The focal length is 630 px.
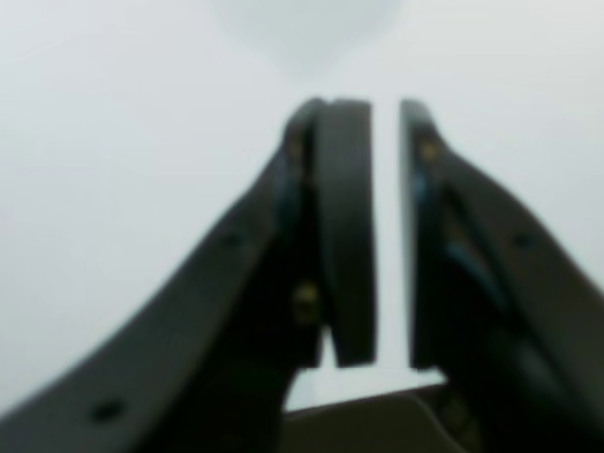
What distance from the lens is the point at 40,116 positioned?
0.192 metres

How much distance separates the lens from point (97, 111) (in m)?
0.193

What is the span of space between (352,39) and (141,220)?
0.278 feet

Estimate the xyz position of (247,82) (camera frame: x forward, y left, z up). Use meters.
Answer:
(0.195, 0.016, 0.044)

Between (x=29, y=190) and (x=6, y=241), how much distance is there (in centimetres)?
1.6

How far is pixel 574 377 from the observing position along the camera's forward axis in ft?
0.195

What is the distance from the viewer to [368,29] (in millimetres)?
197

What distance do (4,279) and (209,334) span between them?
0.144 metres

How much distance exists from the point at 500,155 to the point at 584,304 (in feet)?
0.462

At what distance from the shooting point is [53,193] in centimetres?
19.3

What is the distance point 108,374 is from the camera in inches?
2.61

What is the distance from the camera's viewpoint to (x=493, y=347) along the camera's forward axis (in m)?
0.078

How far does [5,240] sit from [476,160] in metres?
0.144

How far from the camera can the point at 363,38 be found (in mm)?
197

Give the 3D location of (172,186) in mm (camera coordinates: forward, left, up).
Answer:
(195, 38, 12)

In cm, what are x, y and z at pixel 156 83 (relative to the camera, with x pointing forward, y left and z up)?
(19.3, 4.3, 4.3)

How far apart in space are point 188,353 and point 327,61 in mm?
145

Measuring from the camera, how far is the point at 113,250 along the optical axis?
0.195 metres
